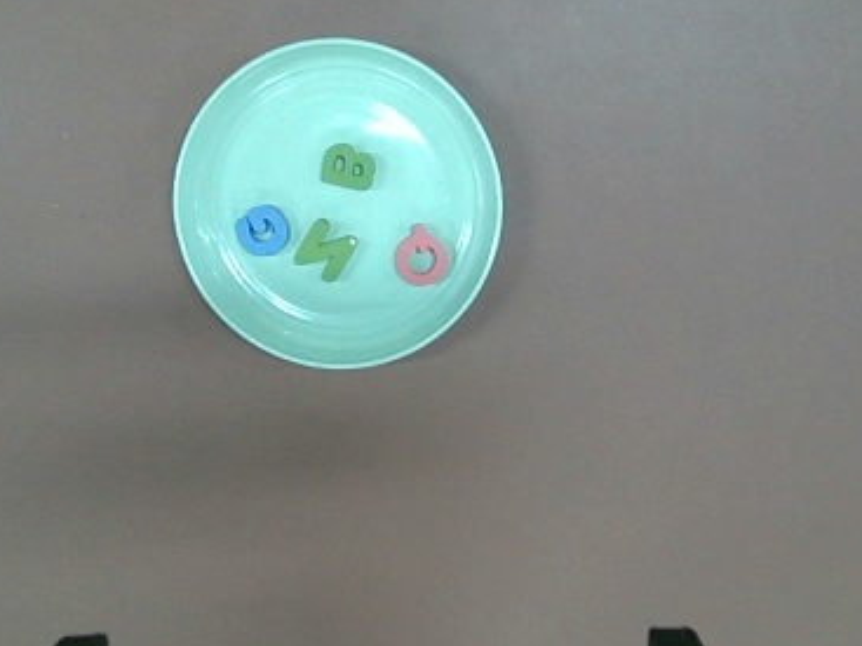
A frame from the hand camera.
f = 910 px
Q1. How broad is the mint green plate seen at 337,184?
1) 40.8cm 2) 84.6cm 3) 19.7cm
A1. 3) 19.7cm

